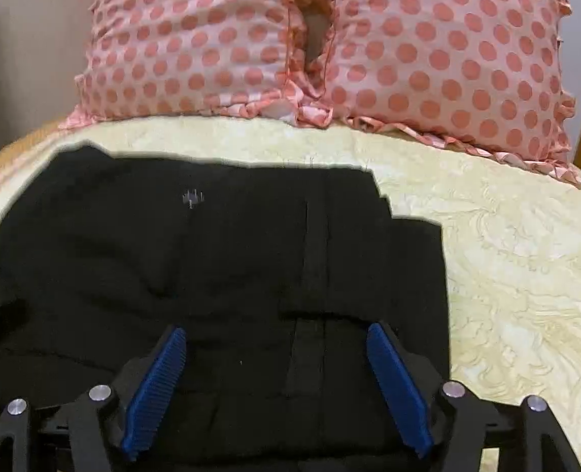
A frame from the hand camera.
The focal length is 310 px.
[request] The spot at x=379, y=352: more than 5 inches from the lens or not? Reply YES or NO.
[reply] NO.
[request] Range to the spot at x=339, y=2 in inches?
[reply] About 14.7 inches.
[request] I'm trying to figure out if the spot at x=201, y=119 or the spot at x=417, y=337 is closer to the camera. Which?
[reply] The spot at x=417, y=337 is closer to the camera.
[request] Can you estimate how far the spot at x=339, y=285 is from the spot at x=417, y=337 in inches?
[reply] roughly 1.7 inches
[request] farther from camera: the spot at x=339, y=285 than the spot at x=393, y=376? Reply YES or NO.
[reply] YES.
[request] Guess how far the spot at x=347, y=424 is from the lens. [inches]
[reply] Around 3.7 inches.
